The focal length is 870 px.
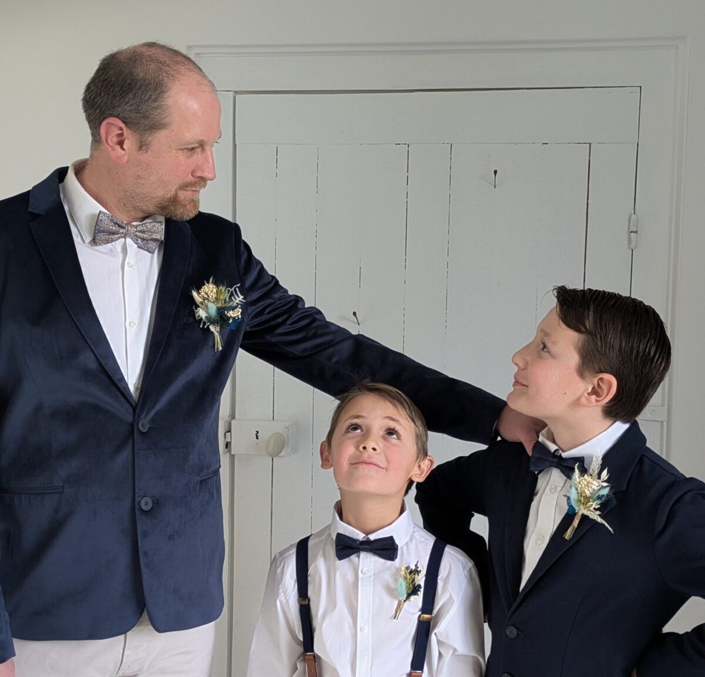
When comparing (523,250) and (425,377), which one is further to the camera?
(523,250)

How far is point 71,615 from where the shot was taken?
1631mm

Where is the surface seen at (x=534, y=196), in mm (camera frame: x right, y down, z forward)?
(571, -445, 2744)

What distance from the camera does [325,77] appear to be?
9.06ft

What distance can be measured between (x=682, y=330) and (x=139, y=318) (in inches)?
66.6

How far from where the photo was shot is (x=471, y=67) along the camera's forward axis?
8.82 ft

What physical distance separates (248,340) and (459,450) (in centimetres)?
107

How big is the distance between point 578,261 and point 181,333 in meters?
1.46

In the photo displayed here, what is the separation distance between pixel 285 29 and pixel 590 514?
1872mm

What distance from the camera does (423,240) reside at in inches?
110

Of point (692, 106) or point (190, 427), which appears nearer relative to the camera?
point (190, 427)

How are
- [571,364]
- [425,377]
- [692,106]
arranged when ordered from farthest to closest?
[692,106] → [425,377] → [571,364]

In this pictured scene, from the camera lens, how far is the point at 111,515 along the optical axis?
1.66 m

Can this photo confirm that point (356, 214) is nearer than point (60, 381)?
No

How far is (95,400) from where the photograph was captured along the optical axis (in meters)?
1.64

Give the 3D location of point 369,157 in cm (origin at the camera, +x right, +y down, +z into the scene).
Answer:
(5, -58, 280)

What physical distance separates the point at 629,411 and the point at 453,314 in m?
1.20

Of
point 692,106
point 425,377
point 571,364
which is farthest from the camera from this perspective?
point 692,106

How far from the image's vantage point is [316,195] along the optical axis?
2.84 metres

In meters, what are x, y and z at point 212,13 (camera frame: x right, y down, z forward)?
(-0.44, -1.03, 2.77)

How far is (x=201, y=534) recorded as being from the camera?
1.76 meters

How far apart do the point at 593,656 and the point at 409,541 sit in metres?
0.41

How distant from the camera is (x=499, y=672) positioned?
162 centimetres
